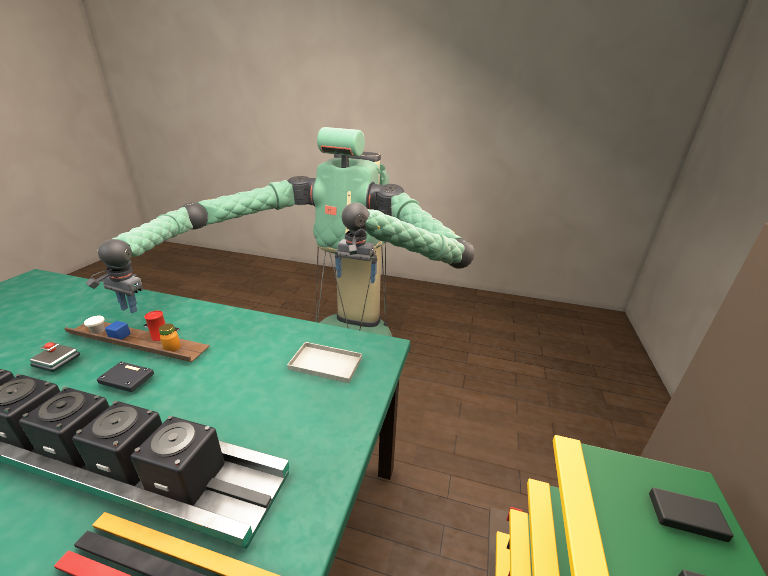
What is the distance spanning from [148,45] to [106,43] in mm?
444

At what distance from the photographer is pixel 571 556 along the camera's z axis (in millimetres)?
346

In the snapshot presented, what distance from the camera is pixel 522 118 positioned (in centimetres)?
269.9

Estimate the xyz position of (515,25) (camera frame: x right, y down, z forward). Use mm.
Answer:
(862, -1722, 2470)

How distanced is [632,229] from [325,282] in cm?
250.2

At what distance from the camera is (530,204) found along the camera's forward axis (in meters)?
2.948

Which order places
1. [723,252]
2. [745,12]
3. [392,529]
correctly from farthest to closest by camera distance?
[745,12] → [723,252] → [392,529]

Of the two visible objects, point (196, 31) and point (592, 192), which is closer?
point (592, 192)

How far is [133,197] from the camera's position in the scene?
3.932 meters

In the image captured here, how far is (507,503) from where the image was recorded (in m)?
1.657

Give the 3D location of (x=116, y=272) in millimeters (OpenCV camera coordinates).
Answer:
(-858, -50, 1208)

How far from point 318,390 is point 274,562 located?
48.5cm

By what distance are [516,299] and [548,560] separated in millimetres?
2951

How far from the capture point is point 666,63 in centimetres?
235.3

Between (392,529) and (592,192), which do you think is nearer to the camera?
(392,529)

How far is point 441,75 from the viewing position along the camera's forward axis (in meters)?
2.714

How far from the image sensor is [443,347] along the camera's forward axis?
8.622 ft

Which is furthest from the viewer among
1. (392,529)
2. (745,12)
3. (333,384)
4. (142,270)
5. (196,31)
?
(142,270)

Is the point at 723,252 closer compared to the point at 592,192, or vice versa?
the point at 723,252

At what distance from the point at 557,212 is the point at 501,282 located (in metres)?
0.732

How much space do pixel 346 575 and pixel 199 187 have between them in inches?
138.79

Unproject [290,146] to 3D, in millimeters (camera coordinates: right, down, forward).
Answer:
(-811, -1227, 3267)

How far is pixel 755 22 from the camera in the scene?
80.37 inches
